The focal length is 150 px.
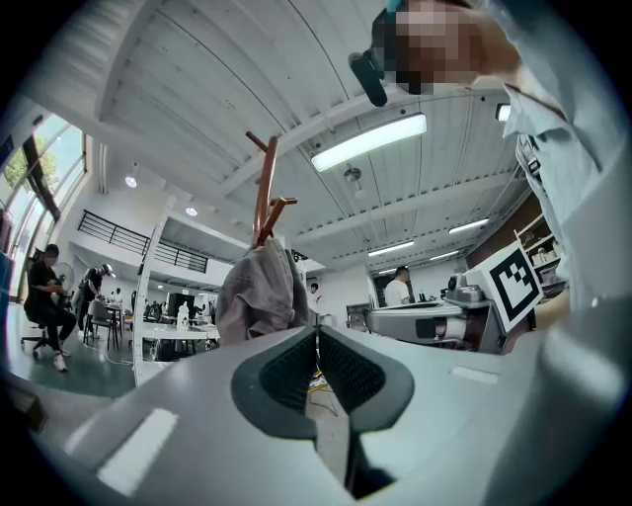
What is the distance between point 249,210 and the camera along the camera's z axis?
94.80 inches

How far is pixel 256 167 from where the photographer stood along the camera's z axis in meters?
1.575

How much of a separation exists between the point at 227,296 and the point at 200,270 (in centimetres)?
663.3

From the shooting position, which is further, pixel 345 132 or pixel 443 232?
pixel 443 232

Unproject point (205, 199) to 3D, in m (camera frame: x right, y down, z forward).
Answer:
(-1.562, -0.754, 1.787)

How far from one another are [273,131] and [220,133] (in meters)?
0.600

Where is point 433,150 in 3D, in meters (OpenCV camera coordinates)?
(1.635, -1.410, 1.519)

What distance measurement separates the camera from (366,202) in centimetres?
256.7

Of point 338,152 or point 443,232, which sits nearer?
point 338,152

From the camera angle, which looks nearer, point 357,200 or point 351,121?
point 351,121

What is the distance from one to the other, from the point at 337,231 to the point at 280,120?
2.260m

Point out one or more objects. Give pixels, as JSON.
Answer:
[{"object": "cap", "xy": [259, 296]}]

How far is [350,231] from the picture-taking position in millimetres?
3352

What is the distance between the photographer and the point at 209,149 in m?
1.376

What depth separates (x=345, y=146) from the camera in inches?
48.62

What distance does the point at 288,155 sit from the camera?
1.654m

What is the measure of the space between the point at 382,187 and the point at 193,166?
2852 mm

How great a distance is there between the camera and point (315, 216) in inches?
114.27
